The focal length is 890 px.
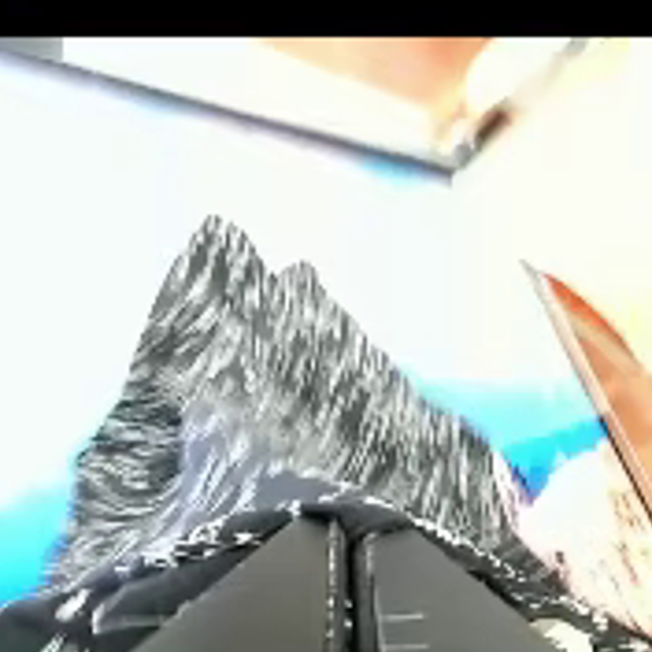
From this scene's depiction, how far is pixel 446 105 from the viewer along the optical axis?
4.643ft

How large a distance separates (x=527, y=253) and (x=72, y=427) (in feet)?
2.625

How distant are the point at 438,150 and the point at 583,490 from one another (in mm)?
550

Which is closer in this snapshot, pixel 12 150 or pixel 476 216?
pixel 12 150

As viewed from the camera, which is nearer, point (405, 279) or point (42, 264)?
point (42, 264)

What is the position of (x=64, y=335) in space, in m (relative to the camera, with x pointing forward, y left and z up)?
(0.731, 0.217, -0.008)

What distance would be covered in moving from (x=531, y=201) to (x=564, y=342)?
235 mm

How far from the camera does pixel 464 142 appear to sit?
4.500 ft

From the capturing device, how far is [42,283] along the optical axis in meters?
0.749

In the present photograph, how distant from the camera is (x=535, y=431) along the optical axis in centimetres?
103.9

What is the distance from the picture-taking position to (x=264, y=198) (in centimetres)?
100.0

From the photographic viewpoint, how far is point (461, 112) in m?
1.432

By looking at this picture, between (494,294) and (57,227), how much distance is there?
0.599 meters

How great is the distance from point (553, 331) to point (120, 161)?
62.5 cm

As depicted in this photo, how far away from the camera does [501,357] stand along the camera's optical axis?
43.03 inches

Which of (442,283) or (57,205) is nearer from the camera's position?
(57,205)

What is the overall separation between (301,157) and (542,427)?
0.437 meters

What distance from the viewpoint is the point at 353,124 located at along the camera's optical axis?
120.7 cm

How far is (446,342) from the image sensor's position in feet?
3.425

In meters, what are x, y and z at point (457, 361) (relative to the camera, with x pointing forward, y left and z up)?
(1.034, -0.153, -0.041)

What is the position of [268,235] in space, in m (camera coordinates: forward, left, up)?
(0.967, 0.062, 0.099)
